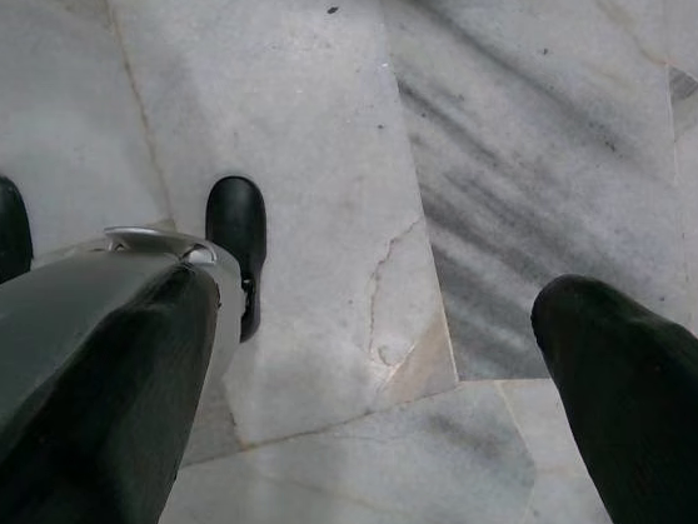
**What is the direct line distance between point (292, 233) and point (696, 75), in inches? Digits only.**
20.1

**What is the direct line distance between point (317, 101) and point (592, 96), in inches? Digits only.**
12.7

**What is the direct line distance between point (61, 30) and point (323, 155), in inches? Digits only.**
12.3

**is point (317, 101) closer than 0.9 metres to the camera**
yes

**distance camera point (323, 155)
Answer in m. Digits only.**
0.587

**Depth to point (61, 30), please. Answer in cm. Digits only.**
53.9

